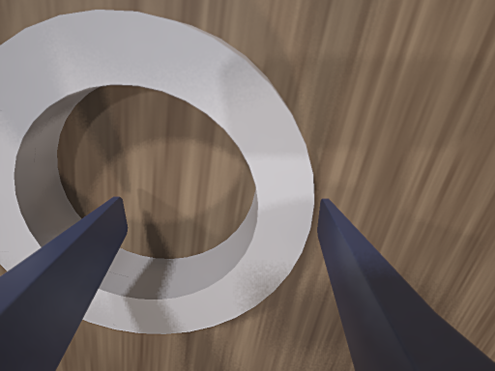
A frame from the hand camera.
The gripper's remaining advance to be level with point (191, 239) is 12 mm.
Distance from the fingertips to the roll of tape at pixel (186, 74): 51 mm.
For the fingertips to be even with point (391, 141), the arm must advance 13 mm.
The horizontal and vertical correction to target point (191, 239) is 14 mm to the left and 19 mm down.
